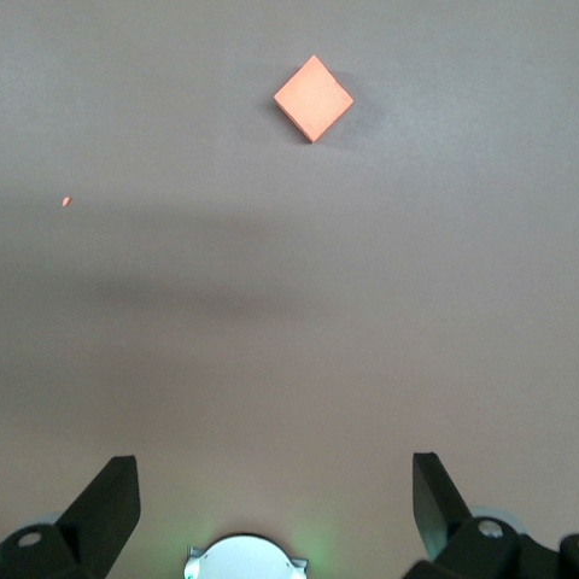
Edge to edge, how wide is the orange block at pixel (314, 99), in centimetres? About 6.5 centimetres.
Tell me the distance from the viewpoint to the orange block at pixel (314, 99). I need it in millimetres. Estimated at 502 millimetres.
